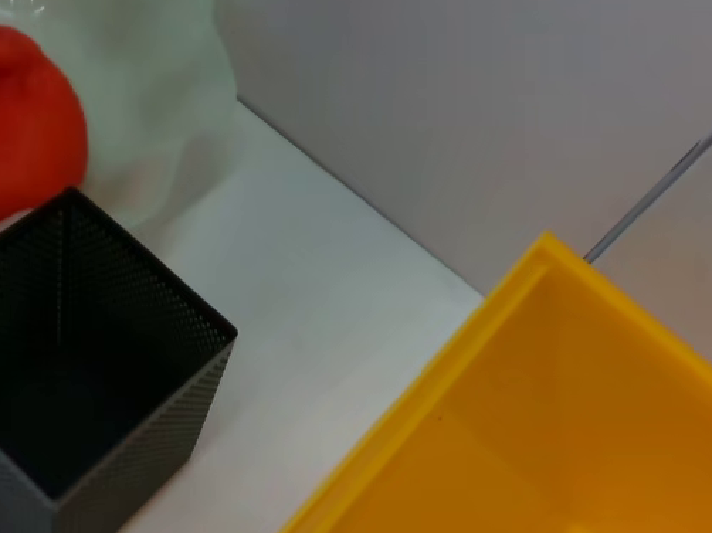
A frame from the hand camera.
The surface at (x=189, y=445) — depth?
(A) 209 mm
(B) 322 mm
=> (B)
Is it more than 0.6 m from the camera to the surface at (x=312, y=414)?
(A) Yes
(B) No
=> (B)
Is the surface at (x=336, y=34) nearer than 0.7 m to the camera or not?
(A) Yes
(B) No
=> (A)
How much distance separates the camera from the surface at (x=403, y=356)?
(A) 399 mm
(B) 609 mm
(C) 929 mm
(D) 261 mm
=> (A)
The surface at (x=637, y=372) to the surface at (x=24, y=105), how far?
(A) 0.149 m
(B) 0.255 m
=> (B)
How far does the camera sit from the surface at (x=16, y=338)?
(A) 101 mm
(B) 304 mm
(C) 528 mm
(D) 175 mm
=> (B)
